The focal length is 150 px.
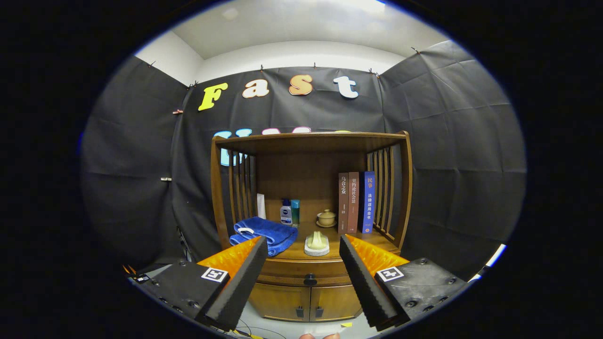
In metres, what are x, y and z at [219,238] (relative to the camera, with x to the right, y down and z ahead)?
(-0.258, 0.219, 0.379)

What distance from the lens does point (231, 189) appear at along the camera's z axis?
485 millimetres

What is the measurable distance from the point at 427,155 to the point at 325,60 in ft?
4.388

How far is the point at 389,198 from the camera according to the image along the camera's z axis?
46.3cm

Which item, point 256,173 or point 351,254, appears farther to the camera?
point 256,173

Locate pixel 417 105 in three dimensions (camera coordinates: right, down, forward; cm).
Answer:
(80.6, -58.2, 77.2)

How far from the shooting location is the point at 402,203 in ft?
1.253

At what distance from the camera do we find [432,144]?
0.704 metres

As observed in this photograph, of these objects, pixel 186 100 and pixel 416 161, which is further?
pixel 186 100

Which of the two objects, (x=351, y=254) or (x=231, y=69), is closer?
(x=351, y=254)

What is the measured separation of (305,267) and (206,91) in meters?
1.703

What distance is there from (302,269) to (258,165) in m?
0.558

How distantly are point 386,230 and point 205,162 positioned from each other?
127.4 centimetres

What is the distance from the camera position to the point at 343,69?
42.83 inches

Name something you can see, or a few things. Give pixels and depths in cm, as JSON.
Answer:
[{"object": "folded blue towel", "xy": [265, 231], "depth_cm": 45.4}, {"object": "shut drawer", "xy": [304, 272], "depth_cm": 37.0}, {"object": "lidded cup", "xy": [326, 218], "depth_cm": 62.1}, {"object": "pale soap dish", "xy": [316, 244], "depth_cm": 41.3}, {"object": "wooden cabinet", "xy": [311, 188], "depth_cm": 72.2}]

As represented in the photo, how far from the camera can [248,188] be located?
2.074 feet

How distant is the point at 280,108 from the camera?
105.6cm

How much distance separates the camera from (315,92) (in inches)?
41.80
